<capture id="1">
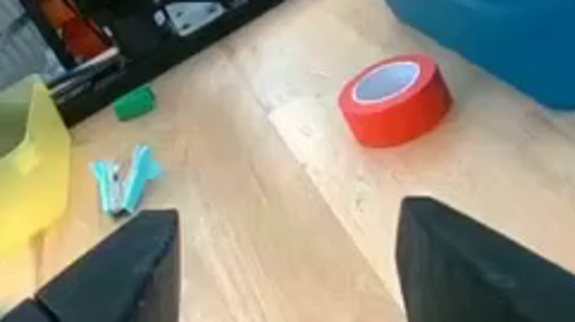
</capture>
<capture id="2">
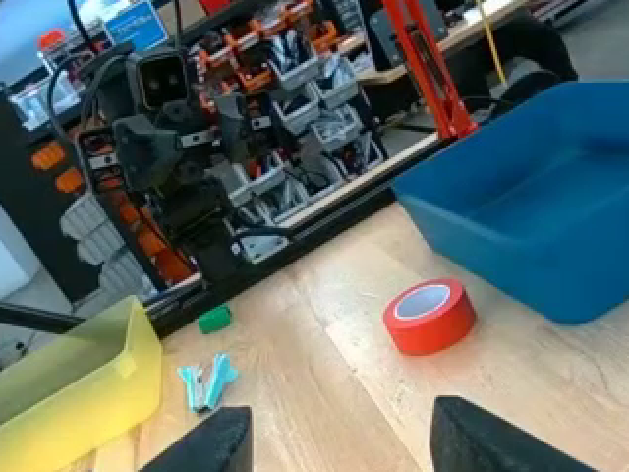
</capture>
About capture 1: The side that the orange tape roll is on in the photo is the right.
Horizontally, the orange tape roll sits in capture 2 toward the right.
